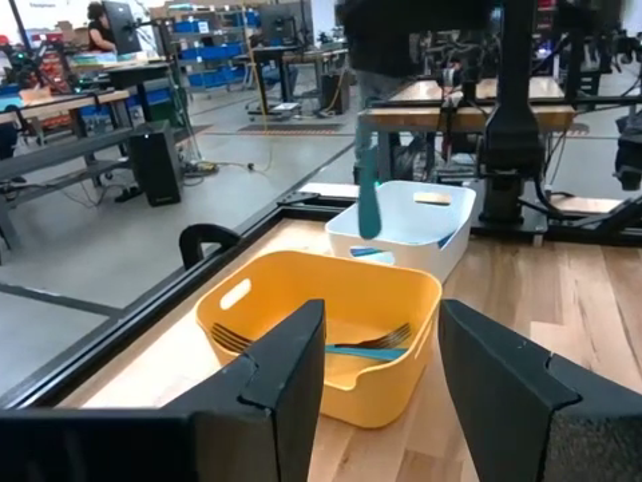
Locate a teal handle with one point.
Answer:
(371, 174)

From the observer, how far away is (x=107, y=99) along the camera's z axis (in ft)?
12.219

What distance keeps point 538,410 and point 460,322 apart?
0.099 feet

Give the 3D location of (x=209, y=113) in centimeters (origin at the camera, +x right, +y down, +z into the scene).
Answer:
(-147.1, -169.3, 585.0)

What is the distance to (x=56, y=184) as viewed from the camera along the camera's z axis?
3.645 metres

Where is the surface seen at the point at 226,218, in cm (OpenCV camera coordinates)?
(-68.0, -16.0, 320.4)

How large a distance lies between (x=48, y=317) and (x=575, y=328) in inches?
98.41

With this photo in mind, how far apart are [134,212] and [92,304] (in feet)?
4.418

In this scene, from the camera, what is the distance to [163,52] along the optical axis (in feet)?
14.136

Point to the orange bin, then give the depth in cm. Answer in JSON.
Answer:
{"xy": [348, 295], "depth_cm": 45.3}

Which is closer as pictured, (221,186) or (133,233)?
(133,233)

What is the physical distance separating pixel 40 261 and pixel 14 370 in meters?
1.165

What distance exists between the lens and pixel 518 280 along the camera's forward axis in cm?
52.0

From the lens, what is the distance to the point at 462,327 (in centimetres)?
8.8

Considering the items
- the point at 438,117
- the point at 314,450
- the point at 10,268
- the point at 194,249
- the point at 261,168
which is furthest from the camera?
the point at 261,168

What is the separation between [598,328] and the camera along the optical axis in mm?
424

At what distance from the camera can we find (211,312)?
0.420 m

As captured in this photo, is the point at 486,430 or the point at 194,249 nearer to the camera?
the point at 486,430

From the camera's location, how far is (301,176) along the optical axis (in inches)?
152.47

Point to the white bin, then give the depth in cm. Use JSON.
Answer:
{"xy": [404, 213], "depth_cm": 64.0}
